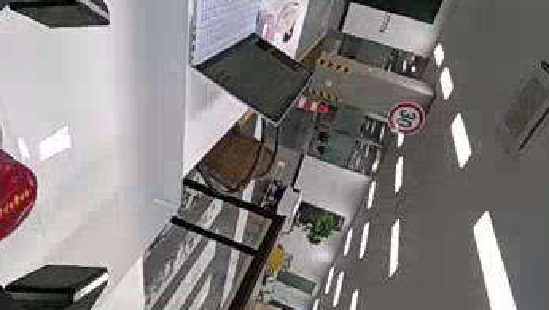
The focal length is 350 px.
> Is the spot at column 435, row 218 nearer the camera than the spot at column 424, row 32 is? Answer in JSON.
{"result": true}
> How far does the spot at column 427, row 42 lie from the point of view of this shot? Answer in m. Answer in JSON.
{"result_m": 9.81}
> What's the depth to the spot at column 532, row 258? Answer in m. Answer in JSON.
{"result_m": 2.63}
> Relative to the camera, is the spot at column 516, row 140 farther off than the spot at column 269, row 37? Answer in JSON.
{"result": true}
> Estimate the camera's range to the spot at column 522, row 158. Answer in m. Answer in JSON.
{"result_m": 3.22}
